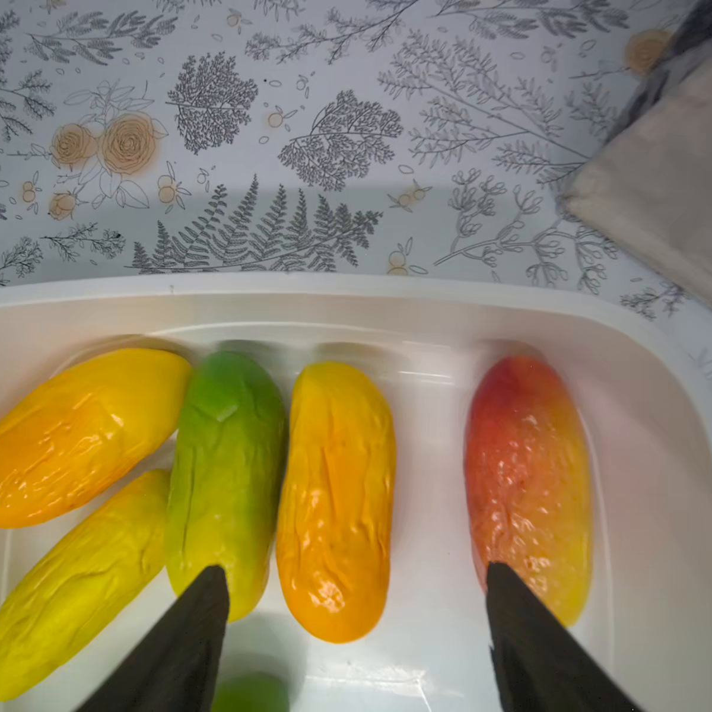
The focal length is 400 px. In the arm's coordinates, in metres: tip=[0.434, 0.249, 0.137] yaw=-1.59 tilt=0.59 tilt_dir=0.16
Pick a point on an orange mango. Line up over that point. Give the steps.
Orange mango: at (335, 510)
Going straight down, the gripper lands at: (374, 507)
Offset right in the image: about -0.016 m
Offset up in the image: about -0.001 m
Image right, in the arm's axes = (cos(yaw), sin(yaw)) = (cos(-1.59), sin(-1.59)) = (-0.019, -1.000)
Image up, in the arm's axes = (-sin(yaw), cos(yaw)) = (1.000, -0.019)
Move = offset right * image right + offset up * image up = -0.016 * (-0.019, -1.000) + (-0.001) * (1.000, -0.019) = (-0.001, 0.016) m
Target = tip + move = (0.434, 0.249) + (-0.001, 0.016) = (0.433, 0.265) m
Length of the move = sqrt((-0.001)^2 + 0.016^2) = 0.016 m
Lined up before moving (within 0.02 m)? 0.016 < 0.02, so yes
